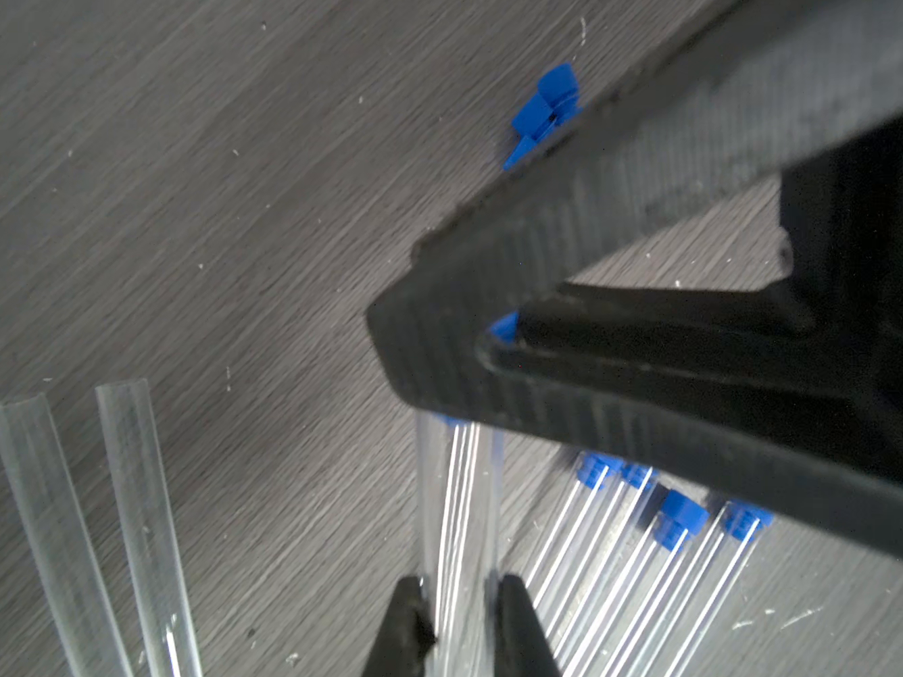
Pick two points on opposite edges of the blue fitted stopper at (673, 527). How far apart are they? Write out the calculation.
Actual span: about 2.1 cm
Edge pixels: (662, 546), (692, 499)
Apparent span = sqrt((692 - 662)^2 + (546 - 499)^2) = 56 px
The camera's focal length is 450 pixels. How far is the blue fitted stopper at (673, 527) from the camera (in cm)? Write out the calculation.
Distance from the camera = focal length * actual span / apparent span = 450 * 2.1 / 56 = 16.9 cm
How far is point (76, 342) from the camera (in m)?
0.170
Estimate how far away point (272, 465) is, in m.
0.173
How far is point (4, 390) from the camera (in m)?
0.166
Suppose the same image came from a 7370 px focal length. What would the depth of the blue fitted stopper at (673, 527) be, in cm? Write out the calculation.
Distance from the camera = focal length * actual span / apparent span = 7370 * 2.1 / 56 = 276.4 cm
